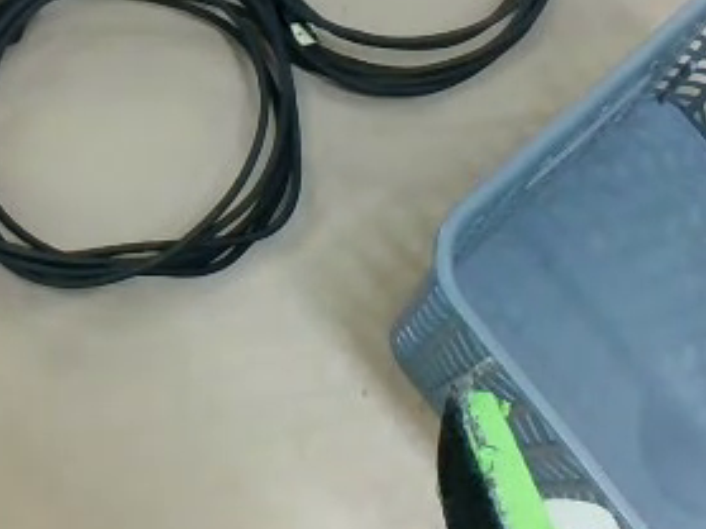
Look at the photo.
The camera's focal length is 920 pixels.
Find the real distance, not the image one, between the surface at <41, 148> and the surface at <446, 178>.
[A] 0.189 metres [B] 0.287 metres
Answer: A
How far back from the lens is the surface at <669, 368>?
[A] 0.421 metres [B] 0.107 metres [C] 0.054 metres [D] 0.212 metres
Answer: A
How far does the camera sit from the surface at <644, 168>?
[A] 0.202 metres [B] 0.042 metres [C] 0.092 metres [D] 0.444 metres
Answer: D
How far is the surface at <542, 150> away from the surface at <46, 418>?
[A] 0.357 metres [B] 0.148 metres [C] 0.554 metres [D] 0.229 metres
Answer: D
